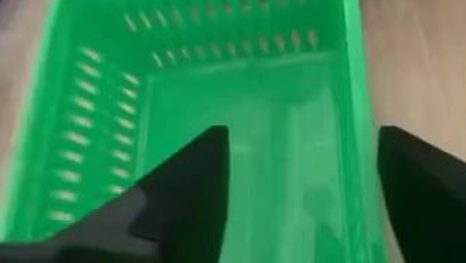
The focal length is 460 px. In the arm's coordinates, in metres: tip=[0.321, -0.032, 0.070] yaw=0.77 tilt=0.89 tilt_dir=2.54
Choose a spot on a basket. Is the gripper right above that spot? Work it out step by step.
Basket: at (215, 54)
Spot straight below the gripper: (336, 216)
Gap right in the image ≈ -0.048 m
Gap up in the image ≈ 0.073 m
Image right, in the arm's axes = (cos(yaw), sin(yaw)) = (cos(0.77), sin(0.77)) = (0.718, 0.696)
Image up, in the arm's axes = (-sin(yaw), cos(yaw)) = (-0.696, 0.718)
Move = gap right × image right + gap up × image up = -0.048 × (0.718, 0.696) + 0.073 × (-0.696, 0.718) = (-0.085, 0.019) m
Target = tip + move = (0.321, -0.032) + (-0.085, 0.019) = (0.236, -0.013) m
Length of the move = √((-0.085)² + 0.019²) = 0.087 m
Lined up (within 0.02 m)? 0.087 ≥ 0.02, so no
